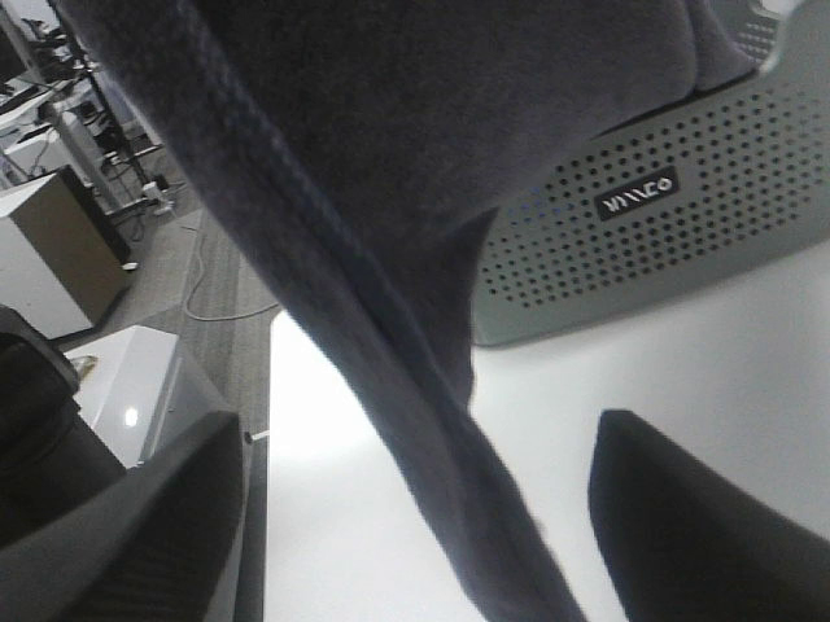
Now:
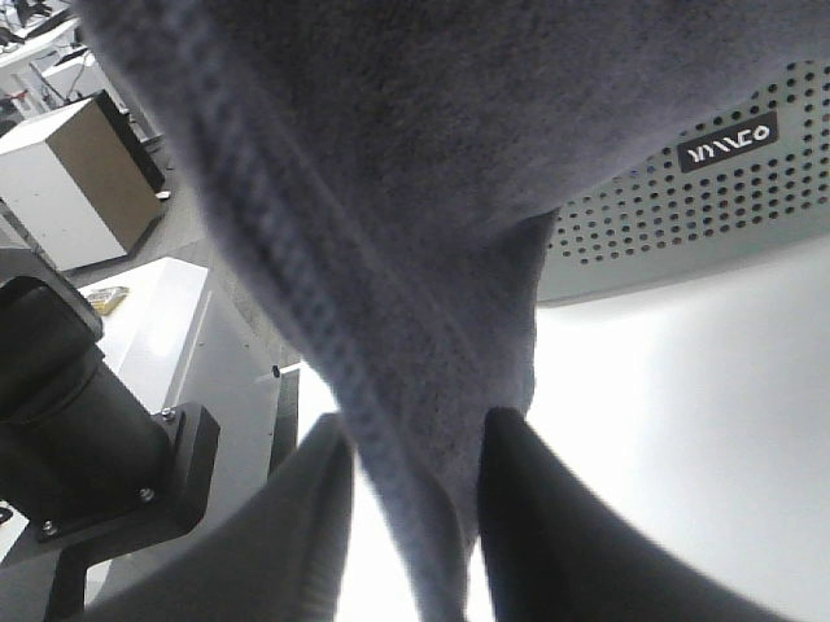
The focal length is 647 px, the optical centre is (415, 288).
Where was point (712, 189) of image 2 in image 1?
[629, 235]
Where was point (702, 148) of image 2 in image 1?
[615, 199]
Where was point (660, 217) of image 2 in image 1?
[588, 261]
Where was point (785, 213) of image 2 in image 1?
[696, 254]
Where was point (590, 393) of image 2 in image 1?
[535, 423]
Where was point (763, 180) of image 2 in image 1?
[673, 226]
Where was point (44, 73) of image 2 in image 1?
[7, 150]
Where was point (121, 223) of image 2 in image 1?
[87, 295]
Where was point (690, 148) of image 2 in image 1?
[605, 199]
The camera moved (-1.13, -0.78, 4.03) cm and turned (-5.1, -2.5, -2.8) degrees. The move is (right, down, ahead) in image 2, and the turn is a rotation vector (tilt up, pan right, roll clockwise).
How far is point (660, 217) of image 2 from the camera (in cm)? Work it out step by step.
In image 1: (588, 261)
Lens distortion: small
With the camera's turn undone = (588, 261) rotated by (5.1, 2.5, 2.8) degrees = (623, 212)
Parallax in x = 623 − 660 = -37 px
Pixels from centre = 623 − 415 = 208 px
Depth = (focal length × move right − pixels from centre × move ahead) ÷ parallax = (647 × (-1.13) − 208 × 4.03) ÷ (-37) = (-731.11 − 838.24) ÷ (-37) = -1569.35 ÷ (-37) = 42.4 cm
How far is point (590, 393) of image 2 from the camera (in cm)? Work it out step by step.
In image 1: (535, 423)
Lens distortion: small
With the camera's turn undone = (535, 423) rotated by (5.1, 2.5, 2.8) degrees = (557, 371)
Parallax in x = 557 − 590 = -33 px
Pixels from centre = 557 − 415 = 142 px
Depth = (focal length × move right − pixels from centre × move ahead) ÷ parallax = (647 × (-1.13) − 142 × 4.03) ÷ (-33) = (-731.11 − 572.26) ÷ (-33) = -1303.37 ÷ (-33) = 39.5 cm
